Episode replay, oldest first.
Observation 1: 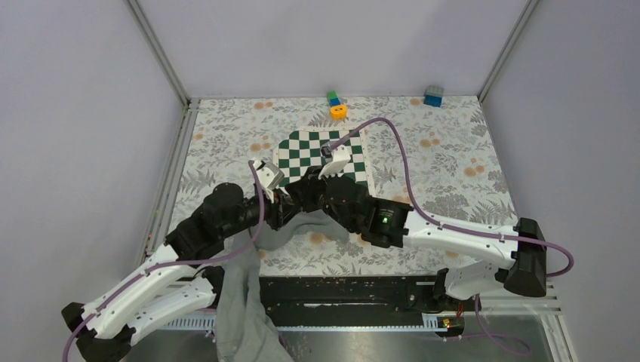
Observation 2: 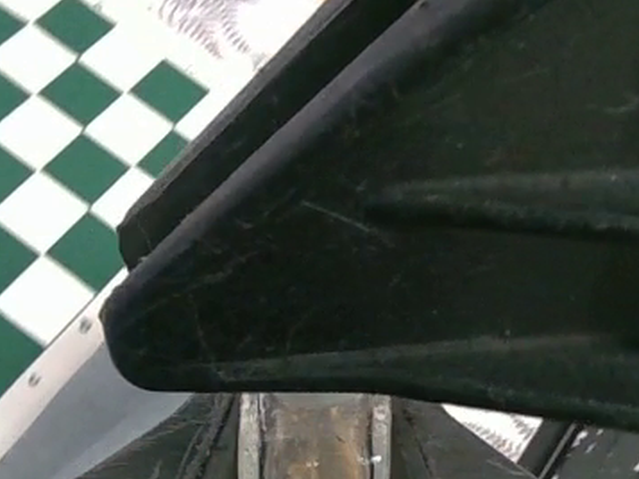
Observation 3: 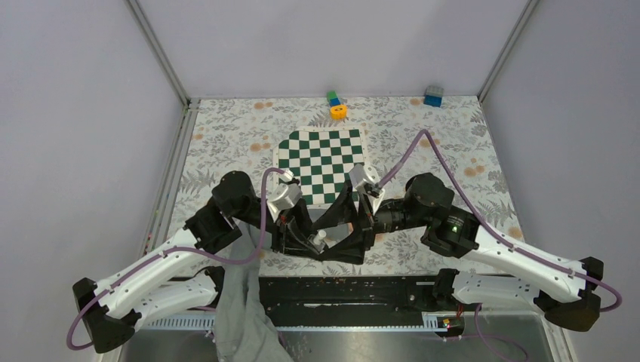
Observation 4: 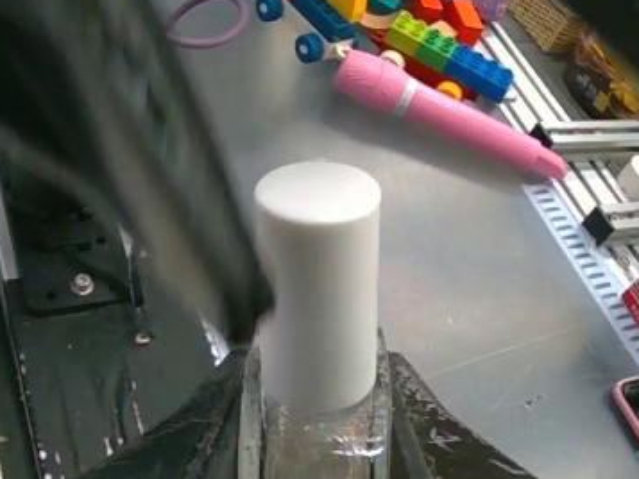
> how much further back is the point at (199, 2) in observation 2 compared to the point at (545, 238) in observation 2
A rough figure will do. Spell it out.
Forty-three centimetres.
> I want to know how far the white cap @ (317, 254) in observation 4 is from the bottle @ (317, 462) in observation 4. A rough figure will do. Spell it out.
Three centimetres.
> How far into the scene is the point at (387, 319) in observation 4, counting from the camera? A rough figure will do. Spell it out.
Fifty-eight centimetres.
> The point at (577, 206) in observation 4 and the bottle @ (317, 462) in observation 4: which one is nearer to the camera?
The bottle @ (317, 462) in observation 4.
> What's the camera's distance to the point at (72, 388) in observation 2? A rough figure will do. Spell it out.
Thirty-six centimetres.
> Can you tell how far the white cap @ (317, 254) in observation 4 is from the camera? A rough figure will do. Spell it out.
Nine centimetres.
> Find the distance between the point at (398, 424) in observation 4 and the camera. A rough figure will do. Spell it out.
Ten centimetres.
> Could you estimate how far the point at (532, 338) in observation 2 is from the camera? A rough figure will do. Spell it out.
Nine centimetres.
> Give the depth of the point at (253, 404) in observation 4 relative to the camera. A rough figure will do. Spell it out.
Eleven centimetres.
